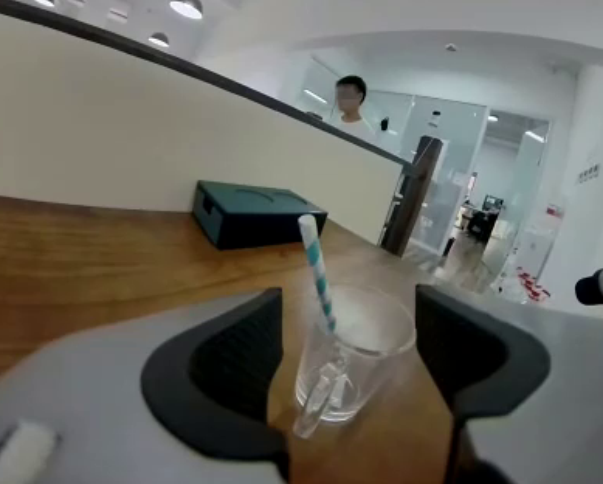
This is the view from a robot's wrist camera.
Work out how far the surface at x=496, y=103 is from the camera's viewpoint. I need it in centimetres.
211.2 cm
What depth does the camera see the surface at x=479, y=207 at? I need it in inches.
146.9 in
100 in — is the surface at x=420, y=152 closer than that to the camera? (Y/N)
Y
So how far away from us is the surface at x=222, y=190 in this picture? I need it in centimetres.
44.9 cm
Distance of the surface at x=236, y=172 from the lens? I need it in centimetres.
50.5 cm
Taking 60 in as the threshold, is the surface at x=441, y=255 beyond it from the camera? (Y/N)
Y
